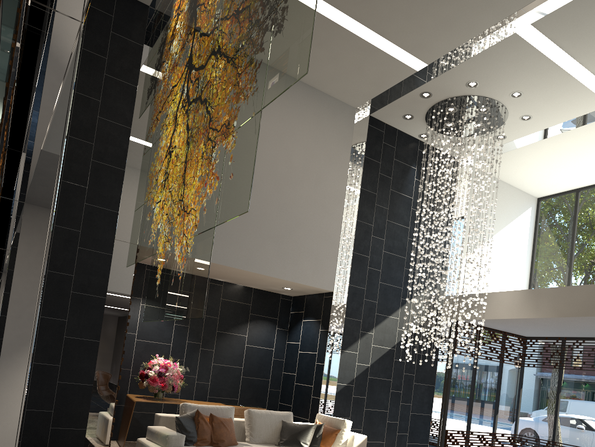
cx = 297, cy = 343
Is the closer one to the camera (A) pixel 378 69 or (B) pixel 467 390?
(A) pixel 378 69

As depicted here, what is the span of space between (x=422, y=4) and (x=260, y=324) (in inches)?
207

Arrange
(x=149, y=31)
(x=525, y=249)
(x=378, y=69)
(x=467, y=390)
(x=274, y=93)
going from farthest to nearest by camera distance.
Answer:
(x=525, y=249), (x=467, y=390), (x=378, y=69), (x=149, y=31), (x=274, y=93)

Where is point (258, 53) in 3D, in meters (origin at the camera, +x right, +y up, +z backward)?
(-0.22, 1.66, -2.86)

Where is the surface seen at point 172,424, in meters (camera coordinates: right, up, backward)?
(-1.52, -0.98, -6.09)

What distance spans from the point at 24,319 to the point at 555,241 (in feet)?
36.5

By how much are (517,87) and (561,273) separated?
4.57m

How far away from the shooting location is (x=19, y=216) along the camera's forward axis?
2.08 meters

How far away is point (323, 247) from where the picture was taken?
8158 mm

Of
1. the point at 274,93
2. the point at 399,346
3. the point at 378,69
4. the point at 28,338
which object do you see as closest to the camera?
the point at 28,338

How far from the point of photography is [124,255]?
256 inches

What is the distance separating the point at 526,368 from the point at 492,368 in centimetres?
99

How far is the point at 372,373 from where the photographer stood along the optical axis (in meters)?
8.76

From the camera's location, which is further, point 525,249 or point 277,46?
point 525,249

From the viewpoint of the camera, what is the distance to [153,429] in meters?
5.71

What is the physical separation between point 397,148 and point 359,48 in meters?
2.33

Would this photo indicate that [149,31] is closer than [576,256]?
Yes

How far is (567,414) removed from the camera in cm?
1002

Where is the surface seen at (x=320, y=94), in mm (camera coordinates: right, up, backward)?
(370, 4010, -8067)

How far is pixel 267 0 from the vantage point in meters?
2.86

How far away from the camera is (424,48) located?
675cm

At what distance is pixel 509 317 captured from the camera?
8.78 metres

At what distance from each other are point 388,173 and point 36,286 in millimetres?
7791
